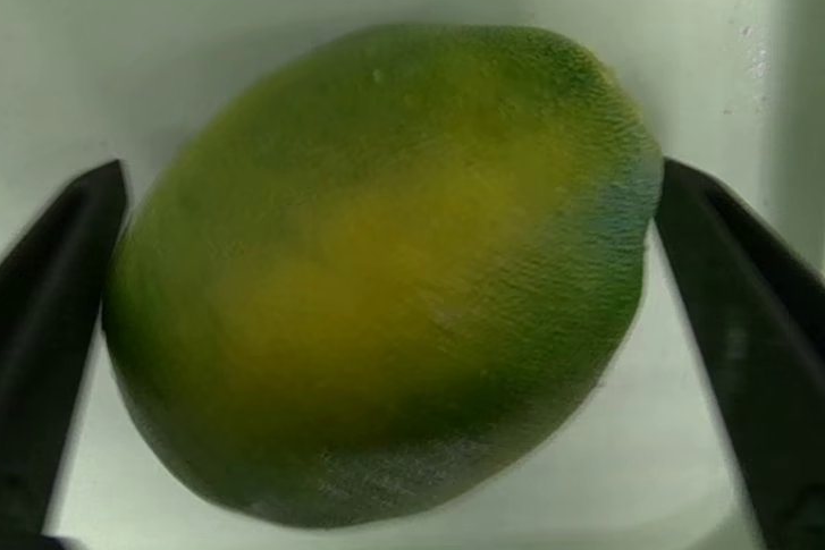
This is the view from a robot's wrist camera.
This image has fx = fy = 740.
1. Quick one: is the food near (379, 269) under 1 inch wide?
no
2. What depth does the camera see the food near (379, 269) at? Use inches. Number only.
2.9
